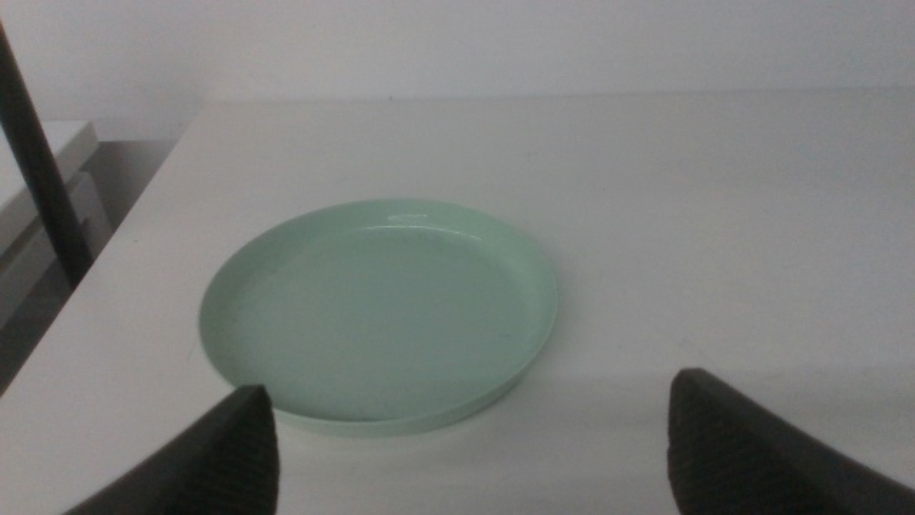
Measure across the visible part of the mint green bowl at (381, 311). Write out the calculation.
True size ≈ 17.6 cm
Edge pixels: (199, 317), (555, 317)
Size in pixels = 555 - 199 = 356 px
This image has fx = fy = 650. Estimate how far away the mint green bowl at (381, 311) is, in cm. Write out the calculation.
Distance from the camera = focal length × true size / size in pixels = 650 × 17.6 / 356 = 32.1 cm
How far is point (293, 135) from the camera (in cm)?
54.8
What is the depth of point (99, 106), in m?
0.59
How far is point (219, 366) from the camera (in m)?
0.29
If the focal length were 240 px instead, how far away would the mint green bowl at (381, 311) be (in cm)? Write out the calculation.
Distance from the camera = focal length × true size / size in pixels = 240 × 17.6 / 356 = 11.9 cm
